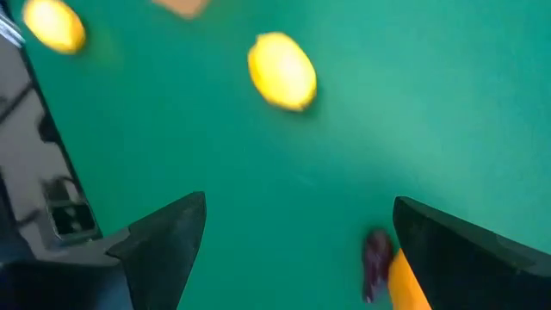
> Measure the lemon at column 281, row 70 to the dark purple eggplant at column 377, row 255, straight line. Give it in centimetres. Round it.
16 cm
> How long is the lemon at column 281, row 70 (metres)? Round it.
0.07 m
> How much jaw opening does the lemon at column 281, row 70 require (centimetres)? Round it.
5 cm
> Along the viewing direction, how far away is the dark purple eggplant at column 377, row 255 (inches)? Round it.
8 in
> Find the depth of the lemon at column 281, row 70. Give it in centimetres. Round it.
22 cm
